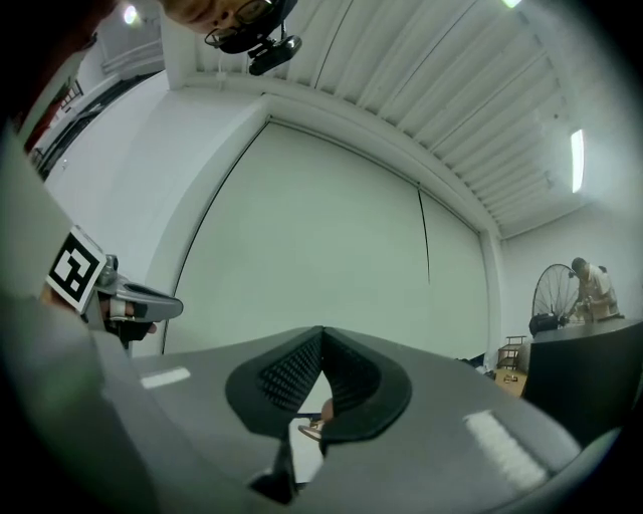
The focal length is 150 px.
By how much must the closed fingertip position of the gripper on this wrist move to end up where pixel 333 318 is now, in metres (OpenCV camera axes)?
(0.059, 0.306, 0.691)

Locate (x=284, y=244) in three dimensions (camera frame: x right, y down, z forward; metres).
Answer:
(-0.217, -0.054, 0.828)

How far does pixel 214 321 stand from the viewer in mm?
607

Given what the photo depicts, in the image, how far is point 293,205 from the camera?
0.91 metres

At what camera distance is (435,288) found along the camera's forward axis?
1.14 m

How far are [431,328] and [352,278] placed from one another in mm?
865

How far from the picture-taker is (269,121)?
3.514 ft

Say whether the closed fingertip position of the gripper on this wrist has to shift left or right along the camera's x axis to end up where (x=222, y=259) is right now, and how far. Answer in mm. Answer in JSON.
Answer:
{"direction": "left", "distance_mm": 519}

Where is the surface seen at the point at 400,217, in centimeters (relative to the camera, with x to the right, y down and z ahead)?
(66.9, -32.0, 121.7)

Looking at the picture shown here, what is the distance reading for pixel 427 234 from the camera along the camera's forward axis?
129.8 centimetres

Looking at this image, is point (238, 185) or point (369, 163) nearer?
point (238, 185)

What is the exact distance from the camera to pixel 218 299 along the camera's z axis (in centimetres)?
64.5

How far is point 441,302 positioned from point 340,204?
48.96 inches

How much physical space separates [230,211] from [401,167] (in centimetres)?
162.8

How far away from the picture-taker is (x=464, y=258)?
149.2cm

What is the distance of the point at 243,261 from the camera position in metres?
0.73

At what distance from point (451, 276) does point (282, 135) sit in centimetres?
210.1

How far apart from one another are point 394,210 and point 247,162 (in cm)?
121.7

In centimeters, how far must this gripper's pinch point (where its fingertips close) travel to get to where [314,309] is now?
72.0

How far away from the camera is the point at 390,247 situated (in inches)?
42.34

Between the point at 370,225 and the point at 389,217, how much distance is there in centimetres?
23.8

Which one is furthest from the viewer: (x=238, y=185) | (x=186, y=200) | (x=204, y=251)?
(x=238, y=185)

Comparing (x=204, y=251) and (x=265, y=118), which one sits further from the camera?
(x=265, y=118)

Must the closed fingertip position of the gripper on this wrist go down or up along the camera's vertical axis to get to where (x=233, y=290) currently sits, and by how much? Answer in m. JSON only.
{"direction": "down", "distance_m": 0.131}

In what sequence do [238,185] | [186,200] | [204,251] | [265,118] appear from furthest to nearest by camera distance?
[265,118] → [238,185] → [204,251] → [186,200]

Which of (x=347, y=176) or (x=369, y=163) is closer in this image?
(x=347, y=176)

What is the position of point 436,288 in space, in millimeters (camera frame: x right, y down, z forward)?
(1006, 309, 1149)
